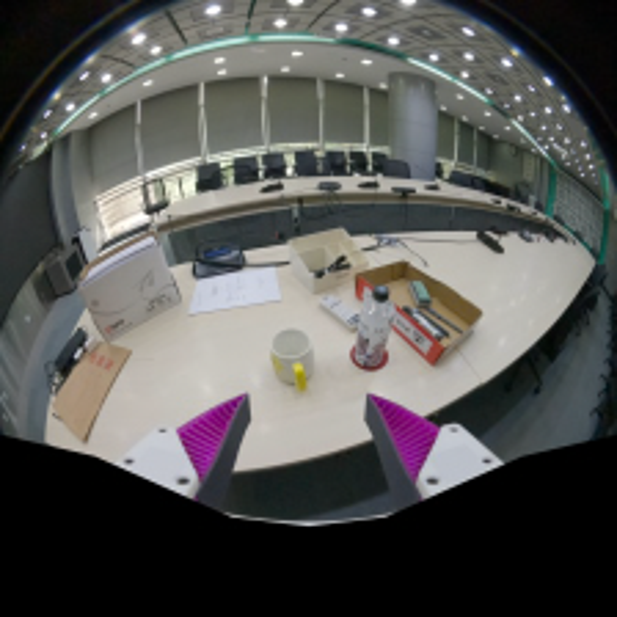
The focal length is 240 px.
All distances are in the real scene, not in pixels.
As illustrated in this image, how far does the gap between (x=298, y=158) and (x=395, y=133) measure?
210.9cm

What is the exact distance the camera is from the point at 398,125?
11.153 feet

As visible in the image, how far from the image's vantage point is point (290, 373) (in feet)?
1.535

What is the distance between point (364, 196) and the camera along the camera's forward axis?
6.421 ft

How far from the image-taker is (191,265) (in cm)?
92.0

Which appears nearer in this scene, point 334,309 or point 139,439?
point 139,439

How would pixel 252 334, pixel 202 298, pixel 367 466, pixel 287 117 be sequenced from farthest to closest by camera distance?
pixel 287 117, pixel 367 466, pixel 202 298, pixel 252 334

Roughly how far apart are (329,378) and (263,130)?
5.508 metres

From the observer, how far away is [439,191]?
2.284 metres

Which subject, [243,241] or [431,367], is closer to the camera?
[431,367]

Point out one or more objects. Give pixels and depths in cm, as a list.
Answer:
- pale wooden table (194, 345): 57.7 cm

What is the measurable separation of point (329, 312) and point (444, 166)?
8.944 metres

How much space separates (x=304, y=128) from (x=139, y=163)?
3.792 m

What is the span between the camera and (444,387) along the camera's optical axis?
0.462 meters

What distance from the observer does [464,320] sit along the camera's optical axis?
621 mm

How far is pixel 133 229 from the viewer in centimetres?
378.4

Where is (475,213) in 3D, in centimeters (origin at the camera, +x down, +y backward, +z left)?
(-135.2, -265.2, -238.1)

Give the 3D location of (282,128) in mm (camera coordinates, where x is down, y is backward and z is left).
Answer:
(-4032, -4270, 623)
